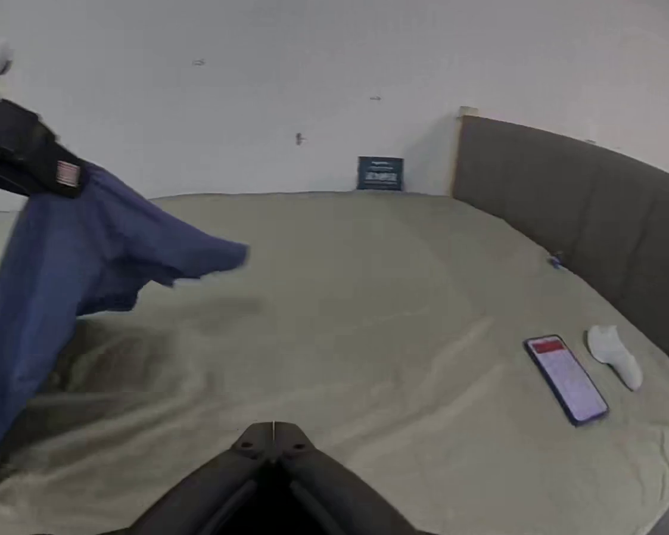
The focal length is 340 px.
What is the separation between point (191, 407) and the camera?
334 mm

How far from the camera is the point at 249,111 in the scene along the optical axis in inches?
41.48

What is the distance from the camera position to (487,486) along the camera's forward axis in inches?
11.10

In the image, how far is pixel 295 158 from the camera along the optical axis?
116.2 centimetres

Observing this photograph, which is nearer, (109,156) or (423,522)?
(423,522)

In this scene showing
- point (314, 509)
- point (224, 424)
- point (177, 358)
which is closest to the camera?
point (314, 509)

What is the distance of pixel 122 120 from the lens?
95.7cm

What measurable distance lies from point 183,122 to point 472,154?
0.996 meters

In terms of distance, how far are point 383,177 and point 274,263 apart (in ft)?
2.471

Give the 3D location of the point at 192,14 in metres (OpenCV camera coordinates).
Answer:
(-0.431, -0.856, 0.852)

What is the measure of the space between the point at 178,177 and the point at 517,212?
110.0 cm

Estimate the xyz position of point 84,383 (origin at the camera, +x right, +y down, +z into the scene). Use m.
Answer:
(-0.308, 0.147, 0.327)

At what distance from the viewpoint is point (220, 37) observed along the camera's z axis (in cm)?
91.4

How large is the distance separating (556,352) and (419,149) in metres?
0.964

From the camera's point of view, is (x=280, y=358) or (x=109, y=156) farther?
(x=109, y=156)

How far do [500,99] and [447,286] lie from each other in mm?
1038

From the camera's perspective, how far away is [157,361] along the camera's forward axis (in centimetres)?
38.7

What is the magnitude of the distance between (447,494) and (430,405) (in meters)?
0.115

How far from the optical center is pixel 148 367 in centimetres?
37.3

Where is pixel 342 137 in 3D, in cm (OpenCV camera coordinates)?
(3.8, -46.4, 116.2)

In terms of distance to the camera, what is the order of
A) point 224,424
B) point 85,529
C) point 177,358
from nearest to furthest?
point 85,529, point 224,424, point 177,358

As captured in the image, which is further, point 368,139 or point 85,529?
point 368,139

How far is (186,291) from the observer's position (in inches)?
21.28
